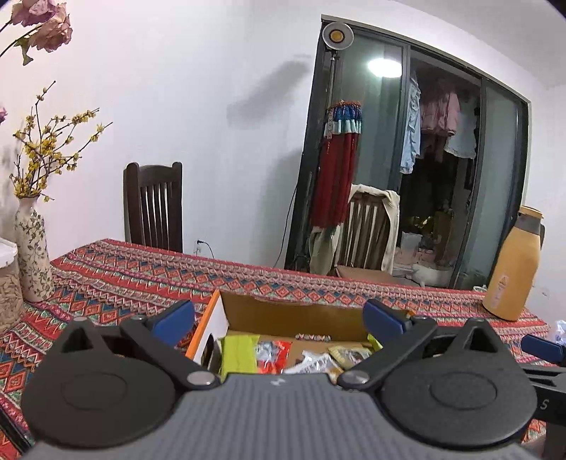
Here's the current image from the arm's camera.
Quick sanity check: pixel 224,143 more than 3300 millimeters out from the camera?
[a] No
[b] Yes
[a]
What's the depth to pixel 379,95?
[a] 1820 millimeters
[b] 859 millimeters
[a]
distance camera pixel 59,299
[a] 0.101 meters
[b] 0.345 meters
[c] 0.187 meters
[b]
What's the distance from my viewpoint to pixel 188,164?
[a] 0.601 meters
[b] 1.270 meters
[b]
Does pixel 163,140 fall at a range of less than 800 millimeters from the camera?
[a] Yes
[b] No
[b]
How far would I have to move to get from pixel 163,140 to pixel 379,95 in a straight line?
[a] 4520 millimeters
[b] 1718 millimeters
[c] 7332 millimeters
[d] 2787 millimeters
[b]
